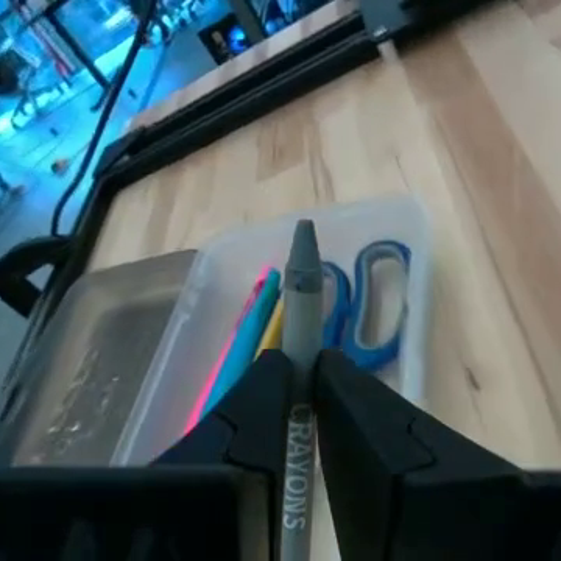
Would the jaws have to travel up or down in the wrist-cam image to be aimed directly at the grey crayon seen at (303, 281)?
Up
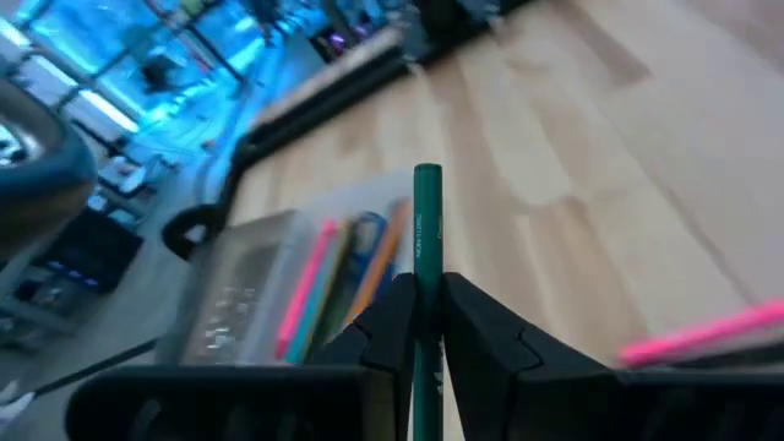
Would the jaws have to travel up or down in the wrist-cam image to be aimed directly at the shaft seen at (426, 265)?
Up
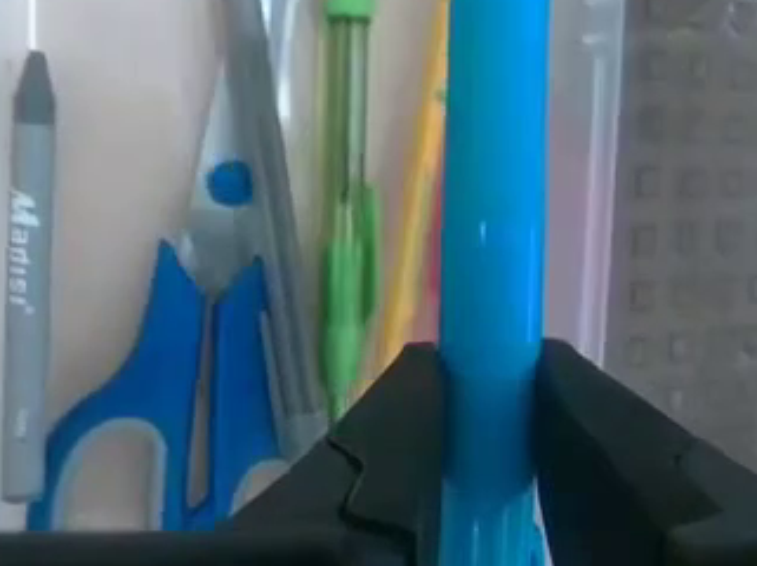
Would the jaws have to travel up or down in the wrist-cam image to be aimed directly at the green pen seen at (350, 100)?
Up
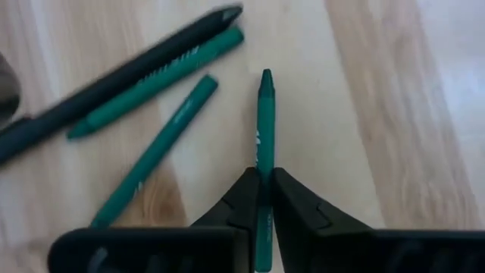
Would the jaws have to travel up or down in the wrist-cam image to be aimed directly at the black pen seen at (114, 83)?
Up
